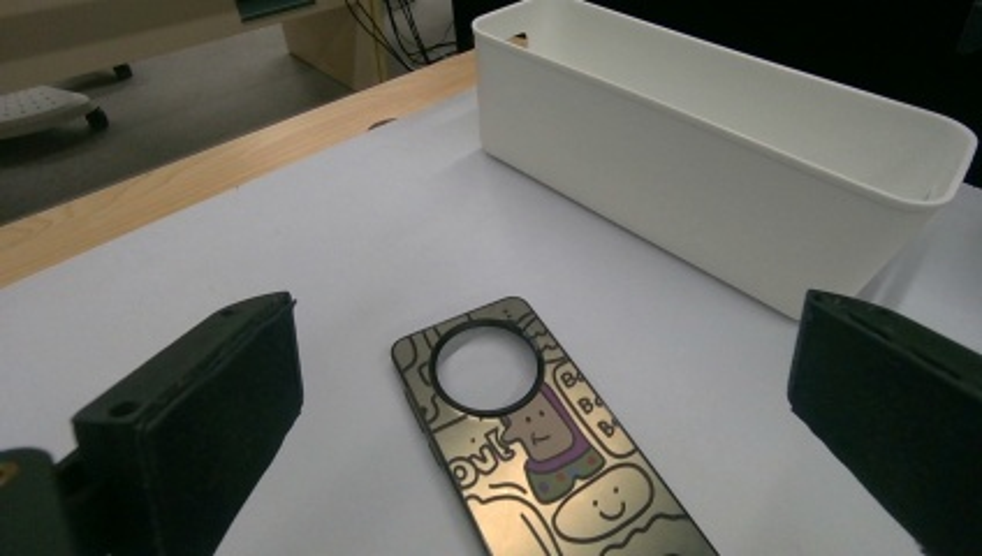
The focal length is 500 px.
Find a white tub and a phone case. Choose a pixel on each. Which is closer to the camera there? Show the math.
White tub: at (774, 172), depth ~ 23.7 cm
Phone case: at (563, 492), depth ~ 20.3 cm
Comparison: 20.3 < 23.7
Closer to the camera: phone case
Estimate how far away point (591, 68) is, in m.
0.38
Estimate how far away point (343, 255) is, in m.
0.31
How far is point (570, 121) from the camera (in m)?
0.30
